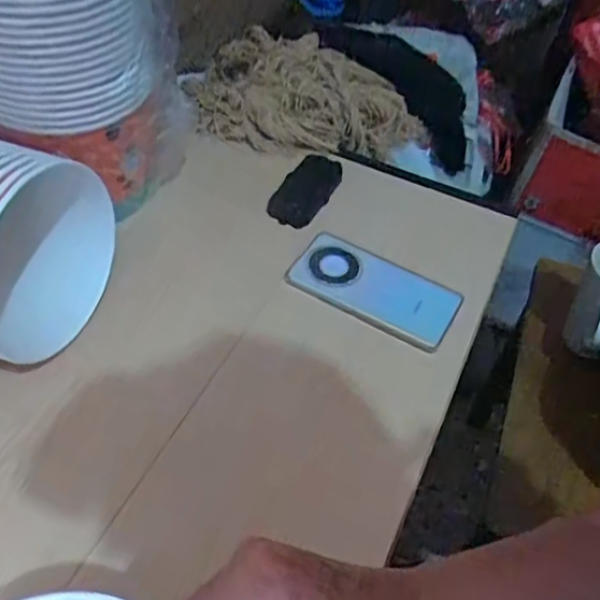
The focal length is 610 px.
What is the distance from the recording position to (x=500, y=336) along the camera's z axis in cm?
117.8

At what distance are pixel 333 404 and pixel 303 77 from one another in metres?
0.414

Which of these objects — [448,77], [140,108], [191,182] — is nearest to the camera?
[140,108]

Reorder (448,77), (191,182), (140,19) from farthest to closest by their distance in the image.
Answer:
(448,77)
(191,182)
(140,19)

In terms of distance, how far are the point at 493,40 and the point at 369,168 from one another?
0.896 meters

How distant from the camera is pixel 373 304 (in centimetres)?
59.5

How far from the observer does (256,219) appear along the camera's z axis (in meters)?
0.666

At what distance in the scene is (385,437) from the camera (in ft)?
1.764

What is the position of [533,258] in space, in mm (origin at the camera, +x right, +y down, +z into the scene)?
(499, -88, 1302)

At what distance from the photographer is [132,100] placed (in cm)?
54.8

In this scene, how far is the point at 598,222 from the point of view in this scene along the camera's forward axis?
3.972 ft

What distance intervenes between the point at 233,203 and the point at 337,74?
22.2 cm

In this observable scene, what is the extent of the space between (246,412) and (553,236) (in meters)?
0.931

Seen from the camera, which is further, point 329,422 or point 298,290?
point 298,290

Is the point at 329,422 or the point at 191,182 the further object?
the point at 191,182

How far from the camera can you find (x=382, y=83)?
0.786 meters

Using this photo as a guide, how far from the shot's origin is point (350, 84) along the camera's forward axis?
2.468ft

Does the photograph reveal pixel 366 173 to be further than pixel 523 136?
No

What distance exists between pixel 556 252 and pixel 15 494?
3.741 feet

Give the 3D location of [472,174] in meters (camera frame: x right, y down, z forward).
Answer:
(0.305, -0.222, 1.080)

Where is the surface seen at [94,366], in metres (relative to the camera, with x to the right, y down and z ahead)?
(-0.190, 0.061, 0.563)

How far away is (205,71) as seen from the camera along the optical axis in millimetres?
862

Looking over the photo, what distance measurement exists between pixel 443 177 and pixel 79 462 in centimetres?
71.8
